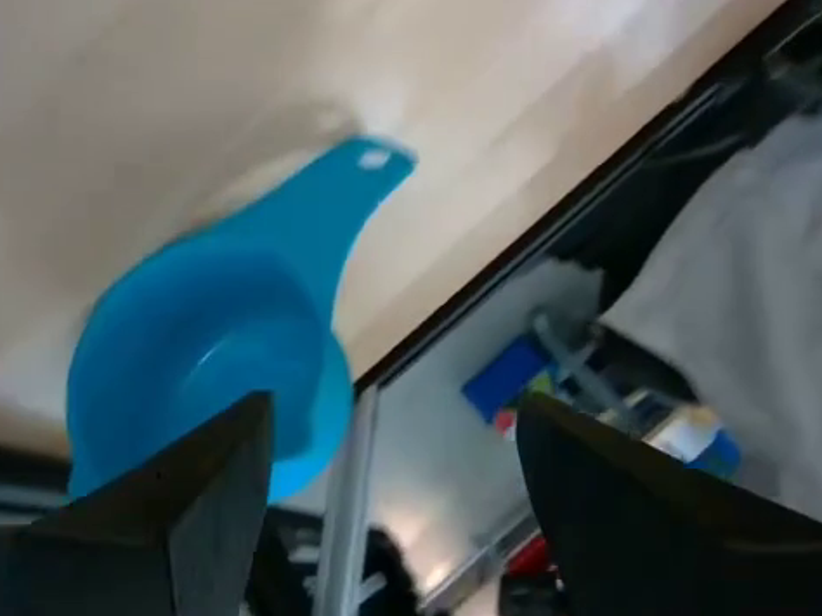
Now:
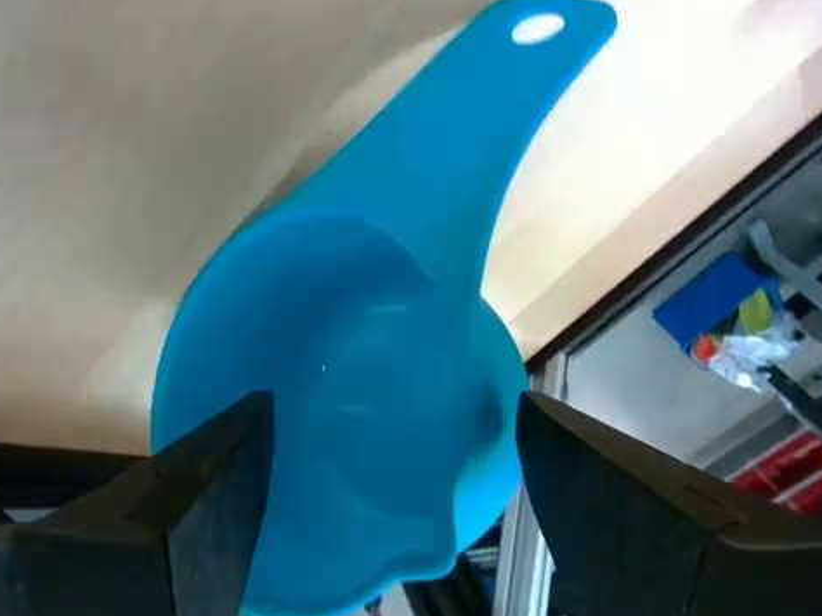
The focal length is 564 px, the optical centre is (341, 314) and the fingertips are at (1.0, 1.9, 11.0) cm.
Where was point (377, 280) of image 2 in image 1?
[260, 299]
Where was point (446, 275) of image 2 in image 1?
[317, 296]
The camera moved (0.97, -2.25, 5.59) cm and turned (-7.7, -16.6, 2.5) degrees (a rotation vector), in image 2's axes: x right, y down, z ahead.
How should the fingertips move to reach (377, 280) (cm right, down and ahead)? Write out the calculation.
In image 1: (260, 299)
Lens distortion: small
With the camera's turn undone = (260, 299) rotated by (7.7, 16.6, -2.5) degrees = (422, 222)
Disparity in y = 222 − 280 = -58 px
Pixels from centre = 222 − 314 = -92 px
Depth = (focal length × move down − pixels from centre × move ahead) ÷ disparity = (564 × (-2.25) − (-92) × 5.59) ÷ (-58) = (-1269 − (-514.28)) ÷ (-58) = -754.72 ÷ (-58) = 13.0 cm
Right of the camera = (x − centre x) × depth ÷ focal length = (377 − 341) × 13.0 ÷ 564 = 0.8 cm
Down from the camera = (y − centre y) × depth ÷ focal length = (280 − 314) × 13.0 ÷ 564 = -0.8 cm
Offset = (right, down, depth) − fingertips = (0.8, -0.8, 13.0) − (1.0, 1.9, 11.0) = (-0.2, -2.7, 2.0) cm
Would closing now pinch that exact spot? no
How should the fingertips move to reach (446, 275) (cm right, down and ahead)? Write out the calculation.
In image 1: (317, 296)
Lens distortion: small
With the camera's turn undone = (317, 296) rotated by (7.7, 16.6, -2.5) degrees = (482, 215)
Disparity in y = 215 − 275 = -60 px
Pixels from centre = 215 − 314 = -99 px
Depth = (focal length × move down − pixels from centre × move ahead) ÷ disparity = (564 × (-2.25) − (-99) × 5.59) ÷ (-60) = (-1269 − (-553.41)) ÷ (-60) = -715.59 ÷ (-60) = 11.9 cm
Right of the camera = (x − centre x) × depth ÷ focal length = (446 − 341) × 11.9 ÷ 564 = 2.2 cm
Down from the camera = (y − centre y) × depth ÷ focal length = (275 − 314) × 11.9 ÷ 564 = -0.8 cm
Offset = (right, down, depth) − fingertips = (2.2, -0.8, 11.9) − (1.0, 1.9, 11.0) = (1.2, -2.7, 0.9) cm
Would closing now pinch that exact spot? no
